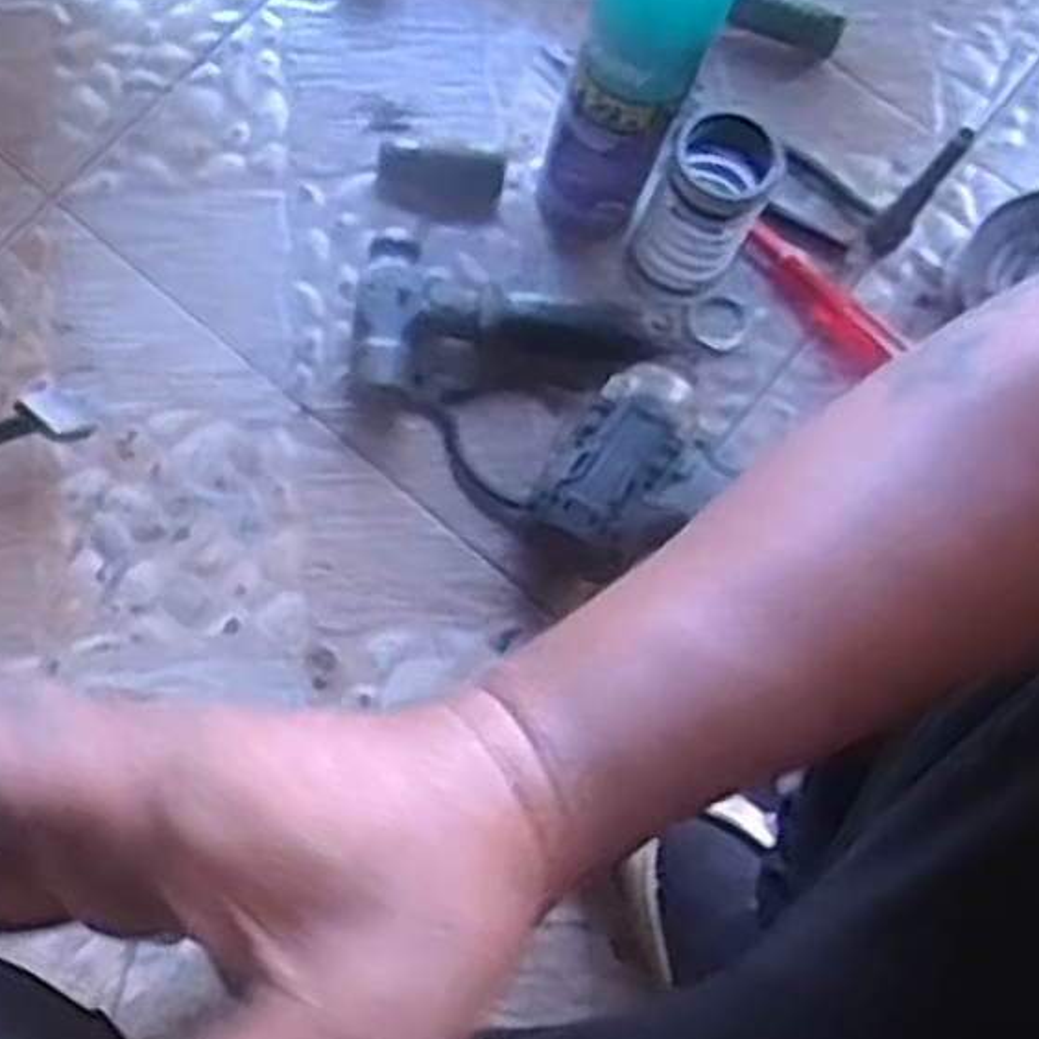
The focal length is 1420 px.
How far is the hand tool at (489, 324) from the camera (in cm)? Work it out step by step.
Opposite edges: (366, 259), (668, 353)
Real size parallel to the image plane ≈ 18.6 cm
Apparent size = √((668 - 366)² + (353 - 259)²) = 316 px
Depth = focal length × real size / apparent size = 1420 × 18.6 / 316 = 83.6 cm
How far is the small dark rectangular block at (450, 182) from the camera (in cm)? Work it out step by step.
Opposite edges: (375, 171), (505, 185)
Real size parallel to the image plane ≈ 8.0 cm
Apparent size = √((505 - 375)² + (185 - 171)²) = 131 px
Depth = focal length × real size / apparent size = 1420 × 8.0 / 131 = 86.7 cm
